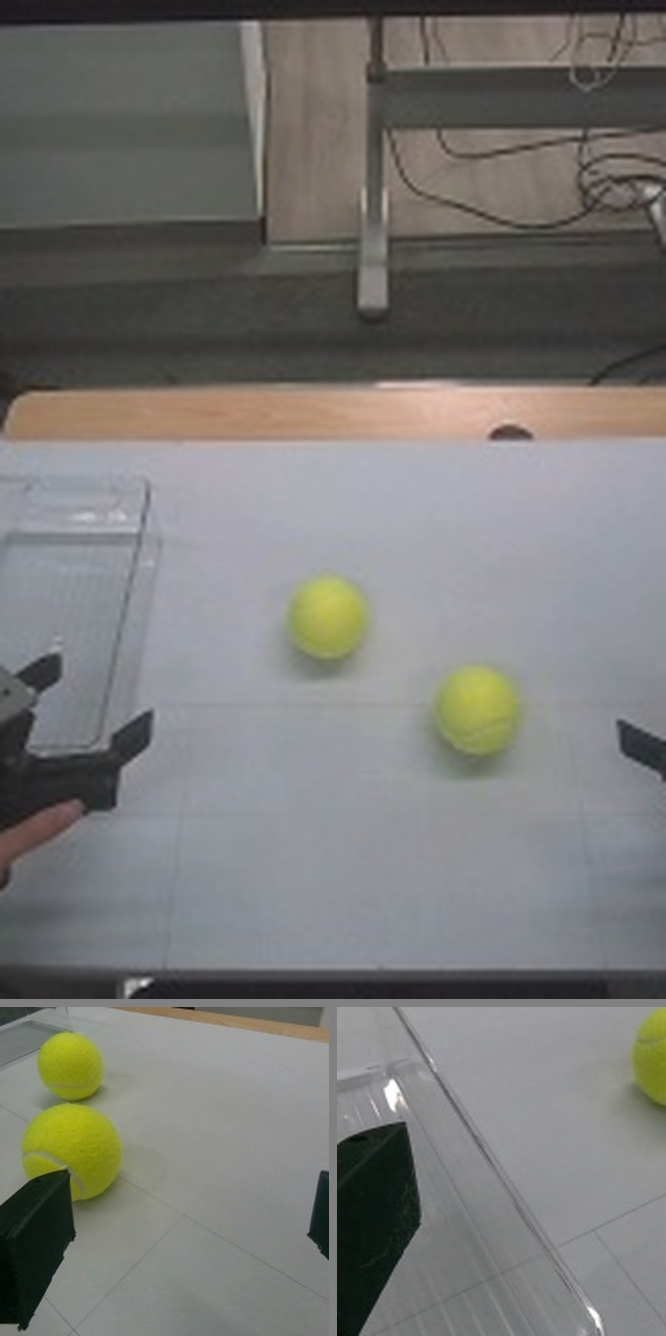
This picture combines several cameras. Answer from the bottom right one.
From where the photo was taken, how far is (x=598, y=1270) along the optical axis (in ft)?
0.655

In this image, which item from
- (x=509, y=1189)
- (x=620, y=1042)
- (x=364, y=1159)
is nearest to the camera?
(x=364, y=1159)

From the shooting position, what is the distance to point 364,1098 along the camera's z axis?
11.61 inches

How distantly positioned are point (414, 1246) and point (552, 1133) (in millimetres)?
105

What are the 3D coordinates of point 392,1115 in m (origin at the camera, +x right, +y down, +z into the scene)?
(-0.064, -0.034, 0.283)

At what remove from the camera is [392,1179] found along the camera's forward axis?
92 mm

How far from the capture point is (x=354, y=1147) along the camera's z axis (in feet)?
0.295

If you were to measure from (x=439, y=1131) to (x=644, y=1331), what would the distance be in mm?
162

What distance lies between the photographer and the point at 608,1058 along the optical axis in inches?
12.48

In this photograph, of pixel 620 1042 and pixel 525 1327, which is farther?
pixel 620 1042

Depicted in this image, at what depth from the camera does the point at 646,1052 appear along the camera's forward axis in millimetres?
248

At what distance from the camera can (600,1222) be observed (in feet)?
0.715

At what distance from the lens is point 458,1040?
13.38 inches

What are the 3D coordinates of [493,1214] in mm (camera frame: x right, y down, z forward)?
(-3, 22, 226)

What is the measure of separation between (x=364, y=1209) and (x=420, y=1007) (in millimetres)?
327

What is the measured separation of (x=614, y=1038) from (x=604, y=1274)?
0.685 feet

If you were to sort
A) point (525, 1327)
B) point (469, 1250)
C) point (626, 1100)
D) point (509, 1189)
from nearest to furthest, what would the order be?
point (509, 1189) → point (525, 1327) → point (469, 1250) → point (626, 1100)

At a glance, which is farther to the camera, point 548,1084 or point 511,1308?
point 548,1084

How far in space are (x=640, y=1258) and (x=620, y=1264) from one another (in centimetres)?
1.1

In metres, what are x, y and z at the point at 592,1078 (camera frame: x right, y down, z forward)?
(0.064, -0.065, 0.300)

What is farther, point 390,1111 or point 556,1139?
point 390,1111

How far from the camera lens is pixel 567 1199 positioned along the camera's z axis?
0.229 meters

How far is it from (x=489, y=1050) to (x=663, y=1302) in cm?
22.0
